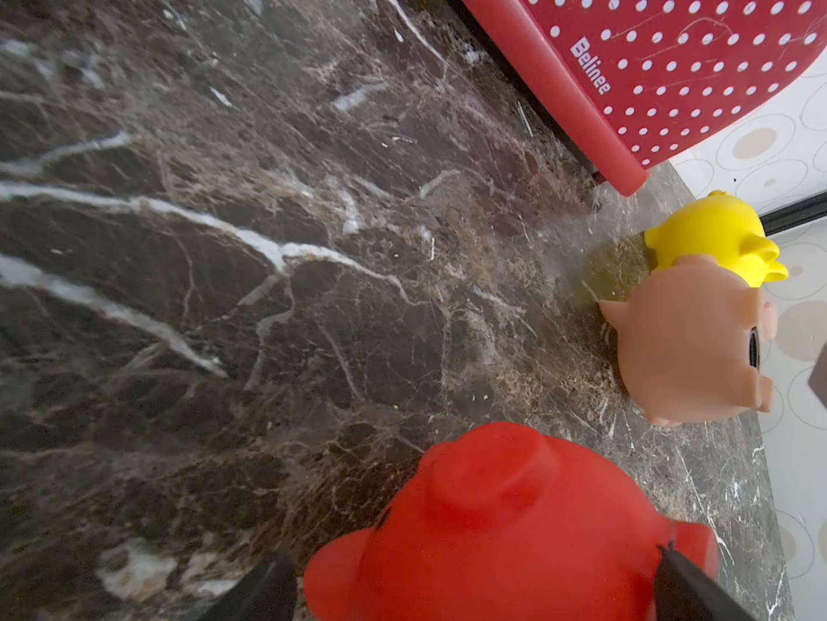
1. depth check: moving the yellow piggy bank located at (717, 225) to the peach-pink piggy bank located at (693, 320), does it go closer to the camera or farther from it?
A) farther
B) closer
B) closer
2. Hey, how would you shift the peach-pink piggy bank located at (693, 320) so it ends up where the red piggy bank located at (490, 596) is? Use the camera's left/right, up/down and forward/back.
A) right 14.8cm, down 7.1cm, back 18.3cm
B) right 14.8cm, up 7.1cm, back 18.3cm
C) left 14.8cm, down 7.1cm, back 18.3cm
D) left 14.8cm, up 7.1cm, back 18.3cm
C) left 14.8cm, down 7.1cm, back 18.3cm
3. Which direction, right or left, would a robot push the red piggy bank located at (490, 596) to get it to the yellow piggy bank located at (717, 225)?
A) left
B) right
B) right
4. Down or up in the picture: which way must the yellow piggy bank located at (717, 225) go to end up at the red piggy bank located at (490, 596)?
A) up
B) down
B) down
